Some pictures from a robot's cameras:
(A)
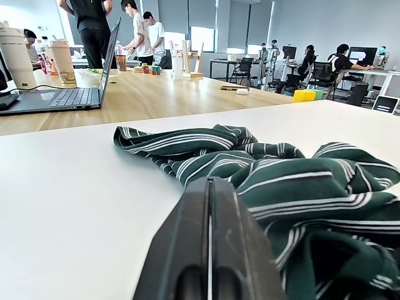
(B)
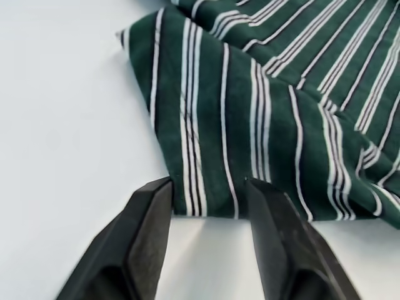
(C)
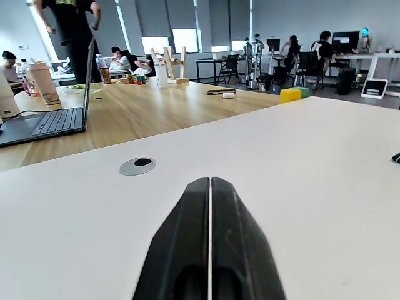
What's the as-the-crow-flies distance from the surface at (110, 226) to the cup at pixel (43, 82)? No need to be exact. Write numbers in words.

ninety-five centimetres

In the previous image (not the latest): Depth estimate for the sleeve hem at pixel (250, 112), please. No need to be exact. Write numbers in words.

twelve centimetres

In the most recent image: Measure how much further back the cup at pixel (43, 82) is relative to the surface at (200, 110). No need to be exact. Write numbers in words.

eighteen centimetres

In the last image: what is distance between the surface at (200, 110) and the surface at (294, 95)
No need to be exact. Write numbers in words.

thirty-two centimetres

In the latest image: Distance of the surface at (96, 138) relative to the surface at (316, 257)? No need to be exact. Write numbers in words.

forty-eight centimetres

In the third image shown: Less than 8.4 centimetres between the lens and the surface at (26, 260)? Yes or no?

no

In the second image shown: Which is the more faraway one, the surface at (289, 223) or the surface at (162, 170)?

the surface at (162, 170)

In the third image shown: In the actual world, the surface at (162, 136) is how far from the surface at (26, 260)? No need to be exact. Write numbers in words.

twenty-nine centimetres

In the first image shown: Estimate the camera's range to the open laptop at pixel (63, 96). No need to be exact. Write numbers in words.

fifty-six centimetres

